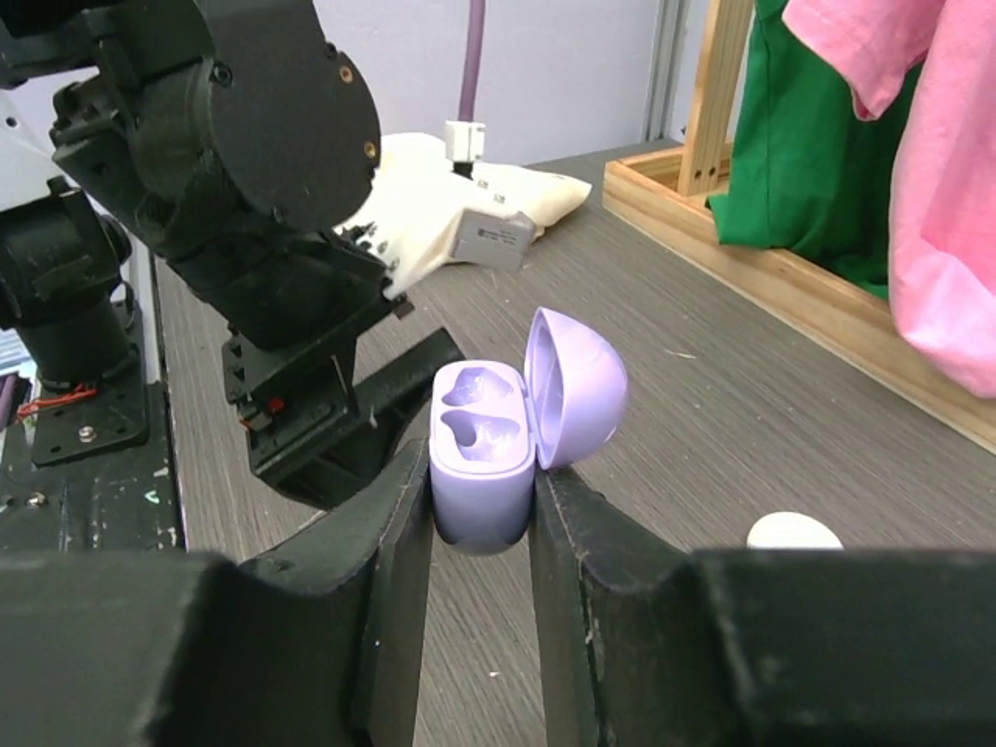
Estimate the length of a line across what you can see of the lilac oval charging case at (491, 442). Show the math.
Real size ≈ 4.5 cm
Endpoints: (435, 505), (591, 330)
Apparent size = √((591 − 435)² + (505 − 330)²) = 234 px
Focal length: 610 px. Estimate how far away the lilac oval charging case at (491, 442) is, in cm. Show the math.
Depth = focal length × real size ÷ apparent size = 610 × 4.5 ÷ 234 = 11.7 cm
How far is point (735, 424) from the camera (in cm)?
42.3
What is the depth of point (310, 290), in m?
0.25
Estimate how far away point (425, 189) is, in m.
0.27
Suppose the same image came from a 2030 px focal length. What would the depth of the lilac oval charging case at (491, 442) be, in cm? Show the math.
Depth = focal length × real size ÷ apparent size = 2030 × 4.5 ÷ 234 = 39.0 cm
